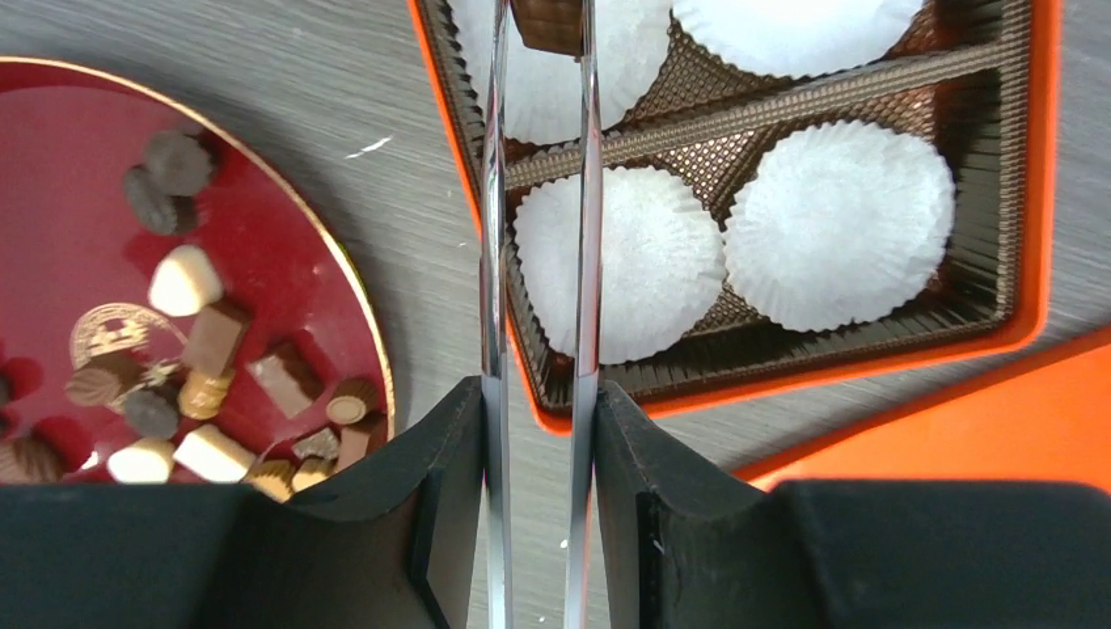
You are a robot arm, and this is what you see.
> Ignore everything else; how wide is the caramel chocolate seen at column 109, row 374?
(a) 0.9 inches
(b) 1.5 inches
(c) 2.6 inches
(a) 0.9 inches
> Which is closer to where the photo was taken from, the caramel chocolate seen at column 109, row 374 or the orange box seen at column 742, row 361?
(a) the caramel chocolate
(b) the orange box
(b) the orange box
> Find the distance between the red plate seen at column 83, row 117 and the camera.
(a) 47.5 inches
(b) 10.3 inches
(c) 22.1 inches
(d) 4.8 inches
(b) 10.3 inches
